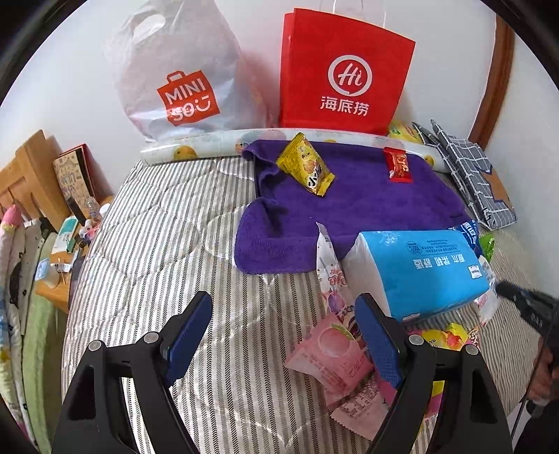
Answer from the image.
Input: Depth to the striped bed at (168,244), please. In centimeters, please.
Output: Roughly 22.4 cm from the viewpoint.
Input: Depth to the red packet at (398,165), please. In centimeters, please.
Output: Roughly 33.4 cm from the viewpoint.
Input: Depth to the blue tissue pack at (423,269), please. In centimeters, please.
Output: Roughly 15.5 cm from the viewpoint.
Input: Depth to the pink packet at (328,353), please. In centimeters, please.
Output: Roughly 13.5 cm from the viewpoint.
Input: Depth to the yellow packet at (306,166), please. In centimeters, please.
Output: Roughly 27.5 cm from the viewpoint.
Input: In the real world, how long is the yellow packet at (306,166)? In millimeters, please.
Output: It's about 85 mm long.
